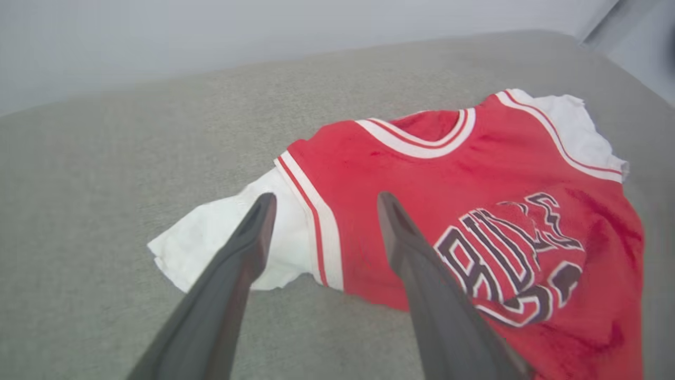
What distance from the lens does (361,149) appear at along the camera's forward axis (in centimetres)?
22.7

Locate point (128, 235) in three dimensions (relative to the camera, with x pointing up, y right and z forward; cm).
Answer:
(-4.2, -16.3, 19.7)

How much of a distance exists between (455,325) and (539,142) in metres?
0.288

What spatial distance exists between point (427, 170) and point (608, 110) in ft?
1.181

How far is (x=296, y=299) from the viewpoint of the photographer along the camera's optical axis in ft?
0.602

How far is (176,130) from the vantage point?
26.3cm

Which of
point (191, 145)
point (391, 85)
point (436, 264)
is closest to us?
point (436, 264)

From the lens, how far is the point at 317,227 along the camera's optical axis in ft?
0.617

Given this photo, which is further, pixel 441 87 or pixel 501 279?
pixel 441 87

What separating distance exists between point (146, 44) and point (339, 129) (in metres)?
0.424

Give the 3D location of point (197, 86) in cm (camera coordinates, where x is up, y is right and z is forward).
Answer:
(11.7, -17.0, 31.1)

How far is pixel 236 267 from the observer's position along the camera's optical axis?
70mm

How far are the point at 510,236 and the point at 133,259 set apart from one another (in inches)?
10.95

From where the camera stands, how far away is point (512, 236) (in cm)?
18.2

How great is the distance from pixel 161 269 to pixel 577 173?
38.9cm

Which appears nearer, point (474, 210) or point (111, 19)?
point (474, 210)

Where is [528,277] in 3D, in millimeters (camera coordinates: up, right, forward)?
(-63, 127, 165)

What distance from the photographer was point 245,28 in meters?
0.464

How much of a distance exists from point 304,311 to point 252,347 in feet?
0.131

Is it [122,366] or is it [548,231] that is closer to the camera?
[122,366]

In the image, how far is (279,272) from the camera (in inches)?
7.30

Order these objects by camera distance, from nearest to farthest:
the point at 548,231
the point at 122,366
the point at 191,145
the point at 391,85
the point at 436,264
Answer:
the point at 436,264 → the point at 122,366 → the point at 548,231 → the point at 191,145 → the point at 391,85

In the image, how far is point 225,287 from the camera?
0.214 ft
